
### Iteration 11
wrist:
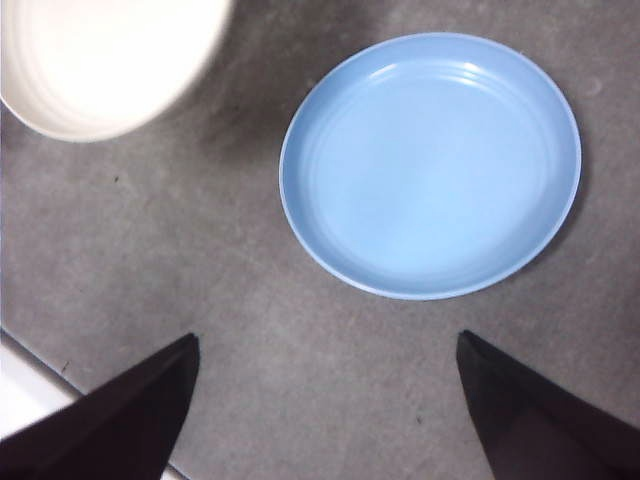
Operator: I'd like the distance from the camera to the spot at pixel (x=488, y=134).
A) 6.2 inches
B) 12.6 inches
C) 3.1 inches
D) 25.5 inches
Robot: B
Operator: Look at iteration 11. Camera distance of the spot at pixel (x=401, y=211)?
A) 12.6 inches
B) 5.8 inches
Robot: A

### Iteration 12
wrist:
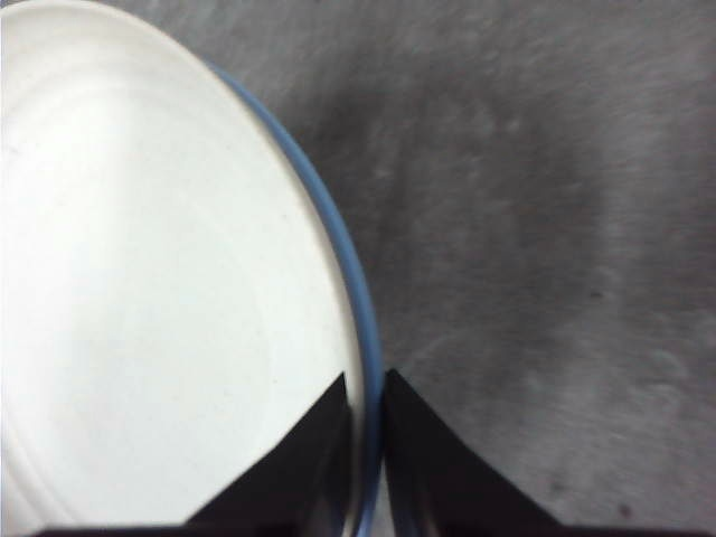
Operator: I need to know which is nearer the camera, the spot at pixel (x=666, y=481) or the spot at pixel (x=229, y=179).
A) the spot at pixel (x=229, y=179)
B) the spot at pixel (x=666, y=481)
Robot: A
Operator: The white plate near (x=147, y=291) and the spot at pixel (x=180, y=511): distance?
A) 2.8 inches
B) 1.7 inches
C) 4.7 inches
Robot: A
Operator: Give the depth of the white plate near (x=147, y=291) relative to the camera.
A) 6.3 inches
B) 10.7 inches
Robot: A

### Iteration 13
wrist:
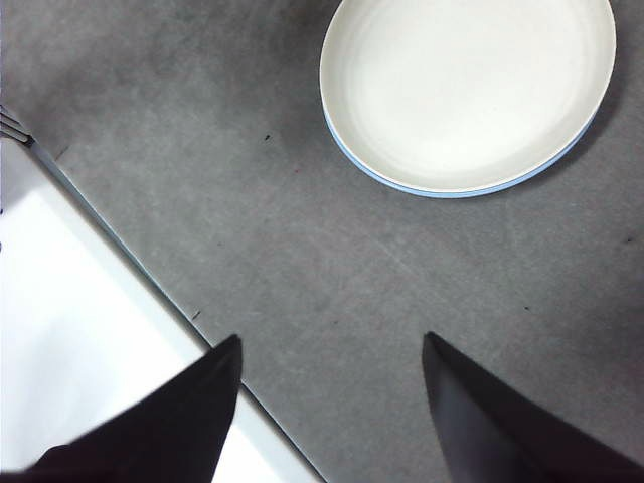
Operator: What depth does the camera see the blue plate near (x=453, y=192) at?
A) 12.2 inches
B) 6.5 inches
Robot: A
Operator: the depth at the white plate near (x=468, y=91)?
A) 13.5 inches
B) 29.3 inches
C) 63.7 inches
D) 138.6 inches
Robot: A

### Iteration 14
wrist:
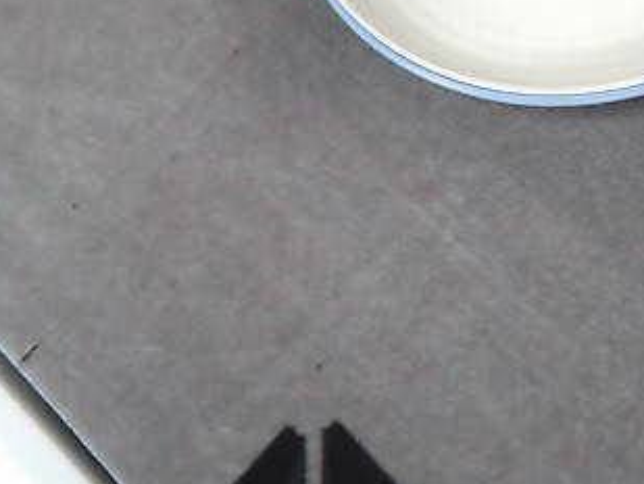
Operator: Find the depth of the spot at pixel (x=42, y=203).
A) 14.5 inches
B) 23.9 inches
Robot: A
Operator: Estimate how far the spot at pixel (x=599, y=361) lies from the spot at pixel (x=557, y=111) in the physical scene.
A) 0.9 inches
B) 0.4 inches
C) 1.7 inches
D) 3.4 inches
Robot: D

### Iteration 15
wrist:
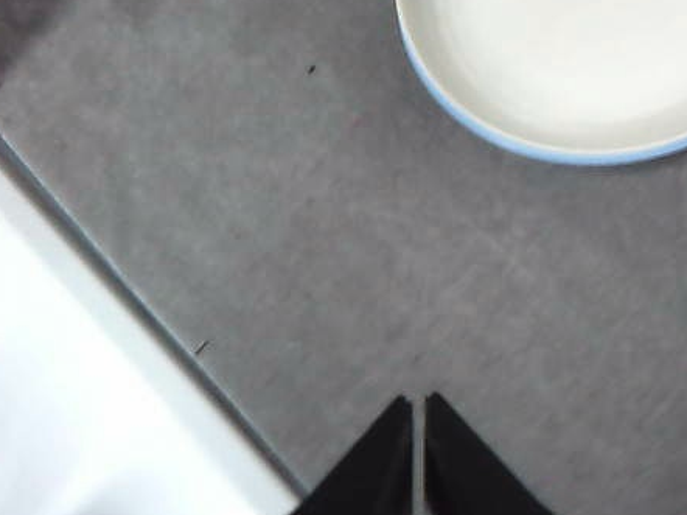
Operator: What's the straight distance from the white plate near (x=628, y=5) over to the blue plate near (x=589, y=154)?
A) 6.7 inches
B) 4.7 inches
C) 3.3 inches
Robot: C
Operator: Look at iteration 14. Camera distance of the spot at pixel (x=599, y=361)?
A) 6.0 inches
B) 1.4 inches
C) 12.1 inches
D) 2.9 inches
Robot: C
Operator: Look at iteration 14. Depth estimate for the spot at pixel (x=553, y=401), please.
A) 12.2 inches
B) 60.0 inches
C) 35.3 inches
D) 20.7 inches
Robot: A
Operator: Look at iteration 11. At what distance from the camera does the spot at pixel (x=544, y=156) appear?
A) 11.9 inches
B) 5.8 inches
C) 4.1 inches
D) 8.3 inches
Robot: A
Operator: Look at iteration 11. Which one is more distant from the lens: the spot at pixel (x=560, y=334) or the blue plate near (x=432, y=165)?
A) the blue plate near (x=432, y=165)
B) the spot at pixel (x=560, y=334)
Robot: A
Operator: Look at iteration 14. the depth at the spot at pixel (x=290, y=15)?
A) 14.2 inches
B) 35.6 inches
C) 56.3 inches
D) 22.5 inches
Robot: A
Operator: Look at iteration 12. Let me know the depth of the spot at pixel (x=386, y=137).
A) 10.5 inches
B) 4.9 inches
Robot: A
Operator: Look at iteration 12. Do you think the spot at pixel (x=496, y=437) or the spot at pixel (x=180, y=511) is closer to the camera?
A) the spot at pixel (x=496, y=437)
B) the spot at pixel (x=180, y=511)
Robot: B
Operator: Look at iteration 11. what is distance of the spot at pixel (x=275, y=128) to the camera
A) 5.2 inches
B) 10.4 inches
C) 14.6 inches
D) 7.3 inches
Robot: C
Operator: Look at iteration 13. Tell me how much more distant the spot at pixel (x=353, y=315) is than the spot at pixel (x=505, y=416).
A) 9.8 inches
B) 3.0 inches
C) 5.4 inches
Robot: A
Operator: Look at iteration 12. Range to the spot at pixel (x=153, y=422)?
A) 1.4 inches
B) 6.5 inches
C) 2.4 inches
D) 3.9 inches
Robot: B
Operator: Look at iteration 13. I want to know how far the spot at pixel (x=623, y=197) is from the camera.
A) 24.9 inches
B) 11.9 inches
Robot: B
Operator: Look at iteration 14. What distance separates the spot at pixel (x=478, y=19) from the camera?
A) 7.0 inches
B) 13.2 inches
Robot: B
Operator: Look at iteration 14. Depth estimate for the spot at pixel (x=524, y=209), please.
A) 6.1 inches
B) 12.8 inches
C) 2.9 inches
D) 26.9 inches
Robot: B
